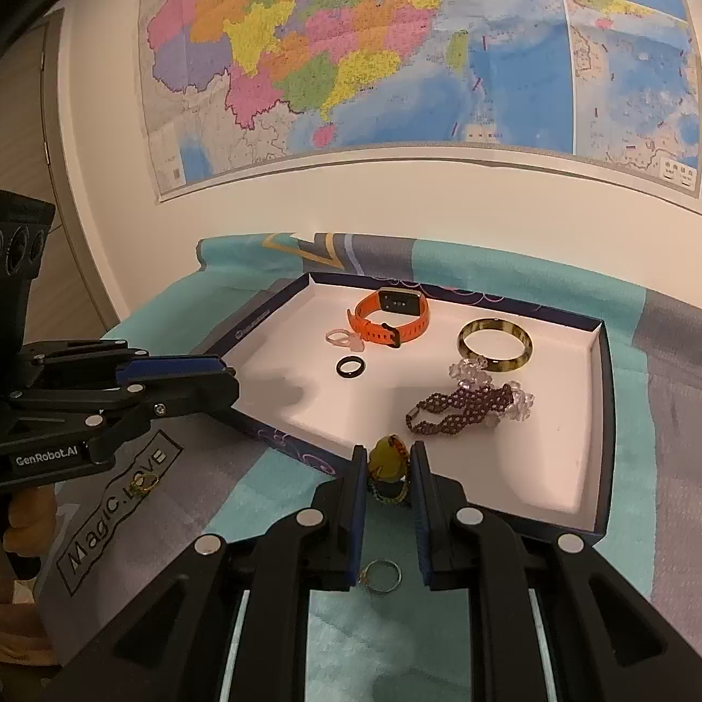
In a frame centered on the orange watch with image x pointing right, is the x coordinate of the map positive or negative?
Negative

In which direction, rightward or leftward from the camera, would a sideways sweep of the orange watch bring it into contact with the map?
Leftward

